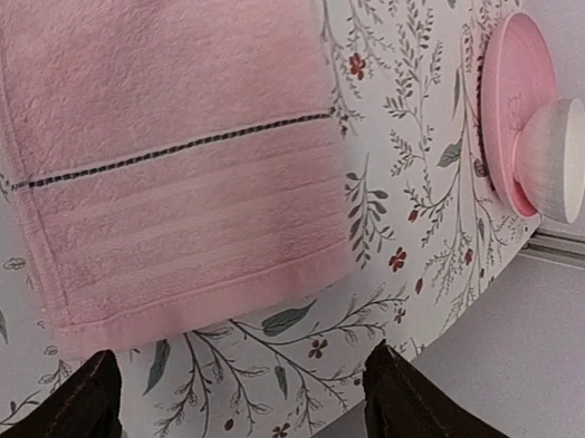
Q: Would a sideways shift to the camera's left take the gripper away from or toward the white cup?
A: away from
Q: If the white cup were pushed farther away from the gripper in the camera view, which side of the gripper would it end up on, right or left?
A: right
